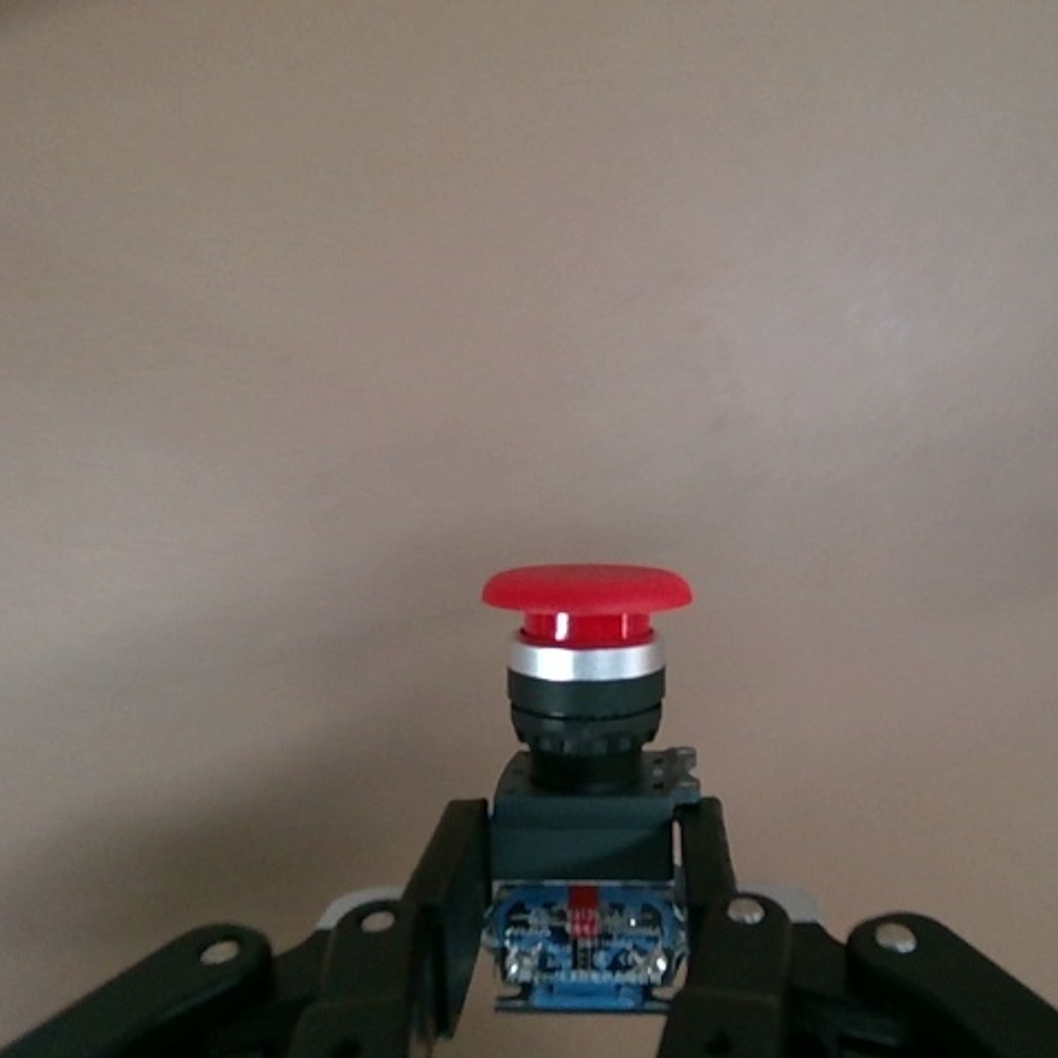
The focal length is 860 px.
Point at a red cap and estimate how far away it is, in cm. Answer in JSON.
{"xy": [571, 605], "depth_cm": 15.2}
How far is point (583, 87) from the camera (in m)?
0.386
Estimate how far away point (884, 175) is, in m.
0.392
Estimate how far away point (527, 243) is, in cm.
39.2
